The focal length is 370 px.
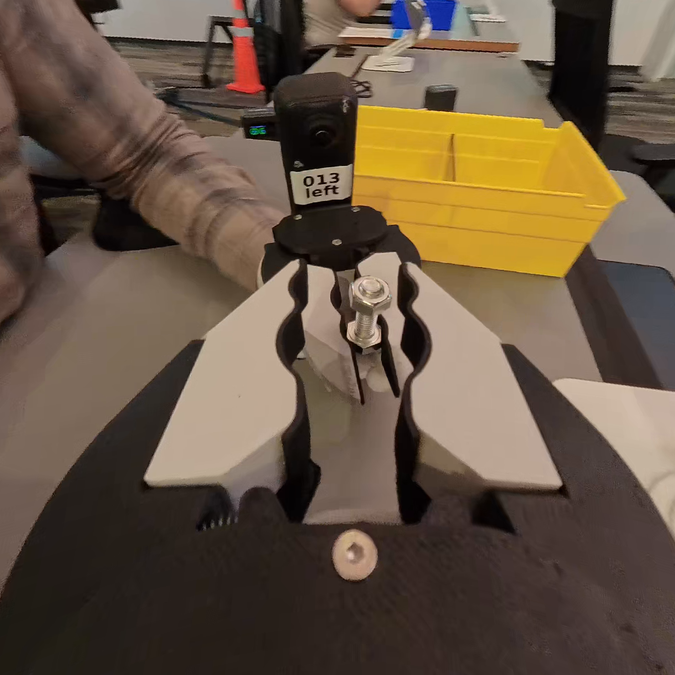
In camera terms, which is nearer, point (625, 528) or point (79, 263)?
point (625, 528)

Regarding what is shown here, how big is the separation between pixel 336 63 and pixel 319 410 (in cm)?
143.5

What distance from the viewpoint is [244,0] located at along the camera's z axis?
280.2 cm

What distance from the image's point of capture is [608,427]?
272mm

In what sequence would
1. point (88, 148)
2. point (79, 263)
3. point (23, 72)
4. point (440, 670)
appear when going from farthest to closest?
point (79, 263)
point (88, 148)
point (23, 72)
point (440, 670)

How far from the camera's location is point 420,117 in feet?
1.533

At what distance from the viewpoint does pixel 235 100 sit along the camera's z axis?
122.41 inches

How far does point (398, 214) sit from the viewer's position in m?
0.367

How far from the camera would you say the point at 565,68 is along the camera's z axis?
3.323ft

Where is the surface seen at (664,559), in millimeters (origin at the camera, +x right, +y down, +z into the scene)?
(48, 32, 54)

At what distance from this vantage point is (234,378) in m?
0.084

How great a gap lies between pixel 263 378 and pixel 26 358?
34.9 centimetres

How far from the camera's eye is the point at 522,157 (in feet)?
1.541

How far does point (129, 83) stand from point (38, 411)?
1.039 ft

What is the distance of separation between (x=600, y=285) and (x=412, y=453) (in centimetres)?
41.5

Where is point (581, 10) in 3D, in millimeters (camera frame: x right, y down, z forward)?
(598, -800, 795)

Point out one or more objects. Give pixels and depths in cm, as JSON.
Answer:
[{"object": "person", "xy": [332, 2], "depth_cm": 164.1}, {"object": "orange cone", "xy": [242, 54], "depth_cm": 306.1}]
